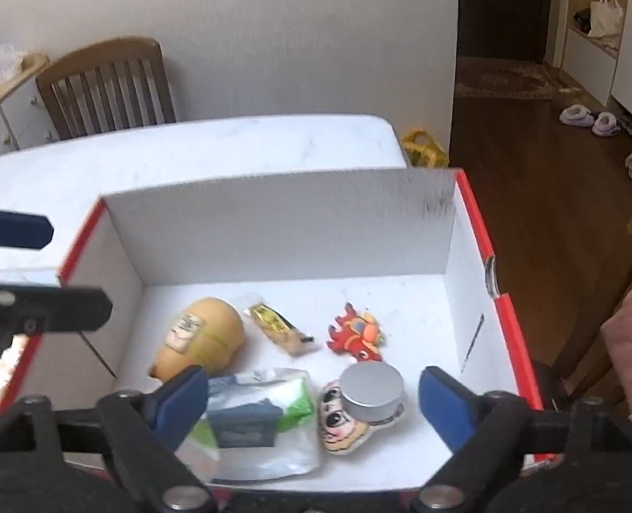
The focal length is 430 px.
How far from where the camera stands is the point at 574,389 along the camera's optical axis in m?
0.580

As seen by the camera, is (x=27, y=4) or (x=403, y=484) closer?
(x=403, y=484)

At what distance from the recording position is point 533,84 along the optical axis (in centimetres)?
231.6

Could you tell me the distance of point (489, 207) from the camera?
1.535m

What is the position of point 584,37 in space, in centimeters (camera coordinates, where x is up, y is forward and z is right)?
(135.0, 201.6, 162.6)

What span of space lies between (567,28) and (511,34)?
40.4cm

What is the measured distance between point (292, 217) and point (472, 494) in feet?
0.915

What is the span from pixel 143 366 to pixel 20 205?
391 millimetres

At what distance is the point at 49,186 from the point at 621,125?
2.577m

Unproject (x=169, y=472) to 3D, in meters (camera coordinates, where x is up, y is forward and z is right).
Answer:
(-0.034, 0.060, -0.024)

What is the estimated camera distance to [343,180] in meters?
0.300

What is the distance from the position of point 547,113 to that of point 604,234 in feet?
3.348

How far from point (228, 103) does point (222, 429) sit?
47.87 inches

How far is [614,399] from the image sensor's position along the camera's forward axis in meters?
0.460

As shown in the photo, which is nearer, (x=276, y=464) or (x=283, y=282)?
(x=276, y=464)

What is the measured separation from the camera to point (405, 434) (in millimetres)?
263

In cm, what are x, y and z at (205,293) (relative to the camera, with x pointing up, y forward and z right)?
(-3.2, 36.6, -9.6)

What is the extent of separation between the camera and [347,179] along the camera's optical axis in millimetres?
300

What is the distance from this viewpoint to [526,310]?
1.189 metres

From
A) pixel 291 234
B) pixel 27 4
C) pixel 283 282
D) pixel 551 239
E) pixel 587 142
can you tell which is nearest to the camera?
pixel 291 234

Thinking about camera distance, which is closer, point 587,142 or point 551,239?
point 551,239

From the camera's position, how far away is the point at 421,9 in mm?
1060

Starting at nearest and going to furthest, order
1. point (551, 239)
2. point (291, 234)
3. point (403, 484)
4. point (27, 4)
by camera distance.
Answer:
point (403, 484) < point (291, 234) < point (27, 4) < point (551, 239)
